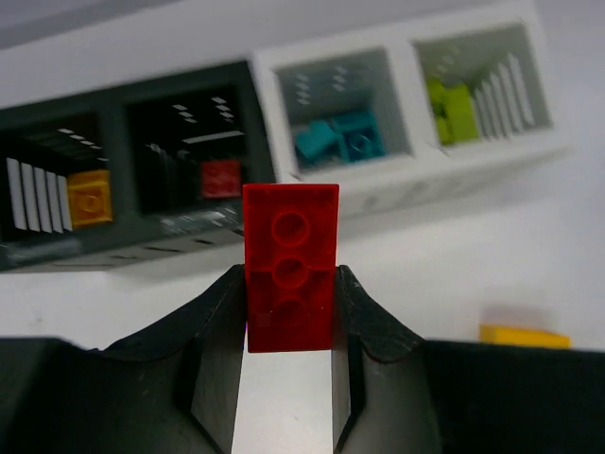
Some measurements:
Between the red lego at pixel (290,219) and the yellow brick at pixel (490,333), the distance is 27.9 cm.
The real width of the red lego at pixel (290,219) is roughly 3.2 cm.
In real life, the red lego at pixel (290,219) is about 6.2 cm long.
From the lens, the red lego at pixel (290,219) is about 12.9 cm away.
